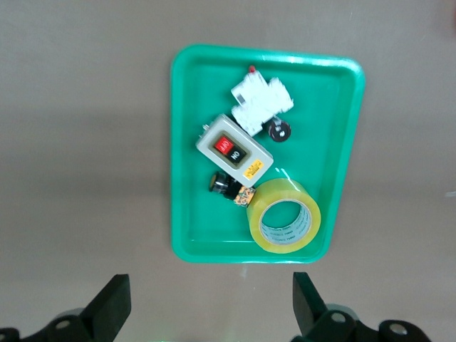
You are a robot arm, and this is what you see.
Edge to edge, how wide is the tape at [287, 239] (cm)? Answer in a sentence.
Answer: To fit around the tape at [287, 239], the fingers should spread 10.7 centimetres.
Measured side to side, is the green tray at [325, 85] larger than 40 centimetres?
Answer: no
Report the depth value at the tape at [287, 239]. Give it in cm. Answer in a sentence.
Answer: The tape at [287, 239] has a depth from the camera of 44.7 centimetres.
